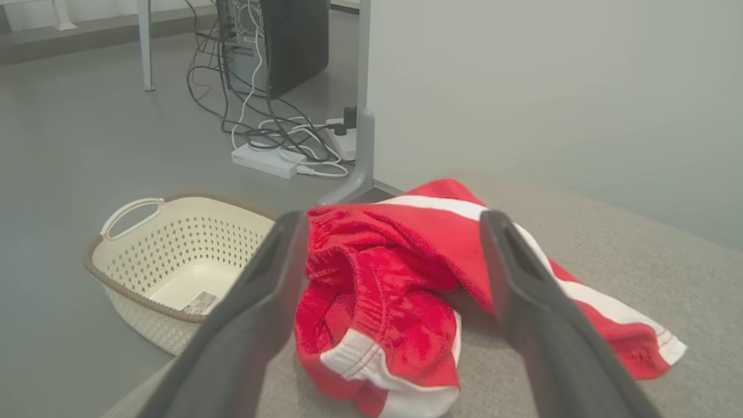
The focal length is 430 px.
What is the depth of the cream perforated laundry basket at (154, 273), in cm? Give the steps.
Actual size ≈ 24.5 cm
Edges: (123, 318), (210, 196)
Apparent size = √((210 - 123)² + (318 - 196)²) = 150 px
Depth = focal length × actual size / apparent size = 430 × 24.5 / 150 = 70.2 cm
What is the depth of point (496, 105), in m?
0.735
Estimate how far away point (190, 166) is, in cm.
111.6
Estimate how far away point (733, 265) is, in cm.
34.1
